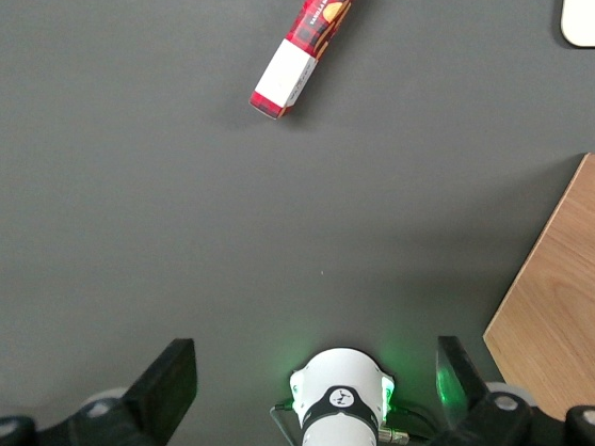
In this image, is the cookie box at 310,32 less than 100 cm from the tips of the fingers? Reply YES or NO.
YES.
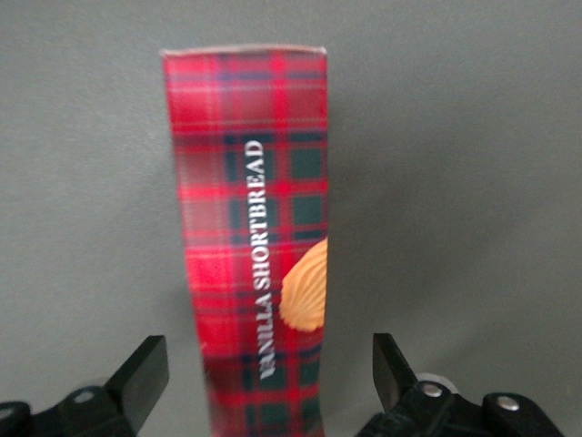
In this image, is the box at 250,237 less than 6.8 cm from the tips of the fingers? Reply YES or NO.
NO.
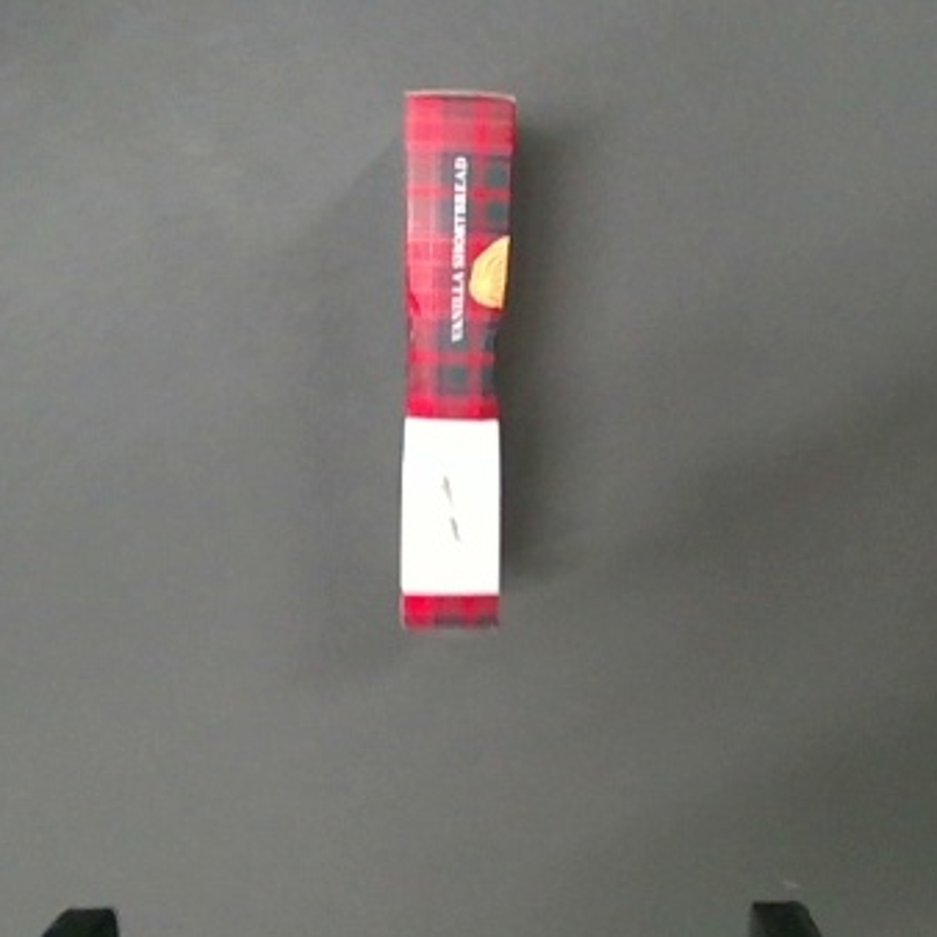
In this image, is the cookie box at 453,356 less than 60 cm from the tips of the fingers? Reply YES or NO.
YES.
